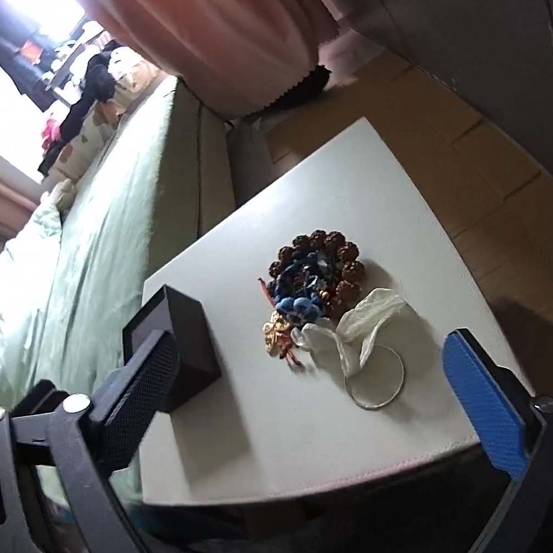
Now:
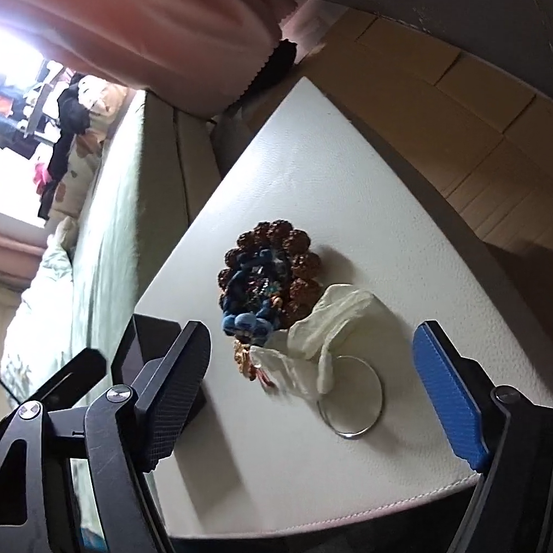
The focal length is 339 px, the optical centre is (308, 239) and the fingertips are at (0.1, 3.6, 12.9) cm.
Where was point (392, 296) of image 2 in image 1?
[420, 305]
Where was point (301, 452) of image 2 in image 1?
[319, 420]
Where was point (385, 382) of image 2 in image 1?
[407, 367]
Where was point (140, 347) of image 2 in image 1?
[171, 314]
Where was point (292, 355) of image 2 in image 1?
[339, 337]
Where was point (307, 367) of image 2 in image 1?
[347, 348]
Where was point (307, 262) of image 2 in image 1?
[356, 268]
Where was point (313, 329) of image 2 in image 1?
[359, 319]
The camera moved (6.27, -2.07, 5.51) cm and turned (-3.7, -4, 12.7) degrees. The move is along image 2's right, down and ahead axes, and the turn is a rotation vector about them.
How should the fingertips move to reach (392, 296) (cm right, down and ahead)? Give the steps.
In image 1: (420, 305)
Lens distortion: too large to triangulate
Depth by eye ≈ 18.8 cm
Right of the camera ≈ 4.8 cm
Down from the camera ≈ 3.3 cm
Offset = (right, down, depth) - fingertips = (4.8, 3.3, 18.8) - (0.1, 3.6, 12.9) = (4.7, -0.3, 5.9) cm
Would the fingertips close on that exact spot? no
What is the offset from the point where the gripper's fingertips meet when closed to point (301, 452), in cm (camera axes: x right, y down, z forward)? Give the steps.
In image 1: (319, 420)
Lens distortion: too large to triangulate
Depth by eye ≈ 19.8 cm
Right of the camera ≈ -0.4 cm
Down from the camera ≈ 14.5 cm
Offset = (right, down, depth) - fingertips = (-0.4, 14.5, 19.8) - (0.1, 3.6, 12.9) = (-0.5, 10.9, 6.9) cm
Would the fingertips close on that exact spot? no
